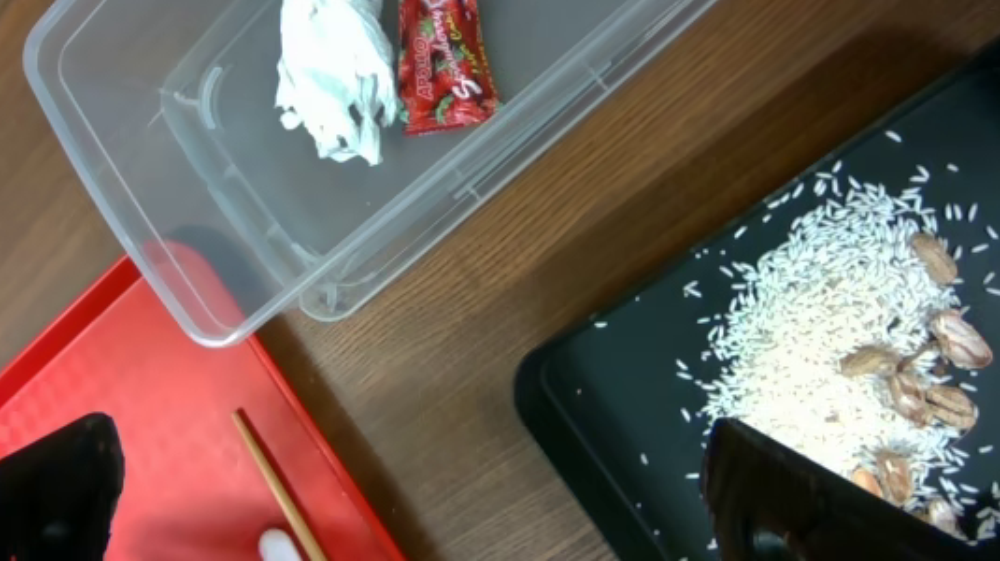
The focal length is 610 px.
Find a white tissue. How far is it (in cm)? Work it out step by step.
Pixel: (335, 55)
Edge pixels: (281, 58), (391, 63)
Size in the image = sqrt((391 - 281)^2 + (63 - 58)^2) = 110 px
Actual size ≈ 6.1 cm
Distance from the camera = focal length * actual size / size in the image = 610 * 6.1 / 110 = 33.8 cm
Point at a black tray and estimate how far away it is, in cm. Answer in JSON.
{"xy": [600, 391], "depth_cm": 30.5}
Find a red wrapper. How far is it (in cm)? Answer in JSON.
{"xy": [447, 86], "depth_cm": 31.1}
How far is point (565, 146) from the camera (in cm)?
31.3
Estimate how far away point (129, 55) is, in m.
0.328
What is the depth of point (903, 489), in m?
0.262
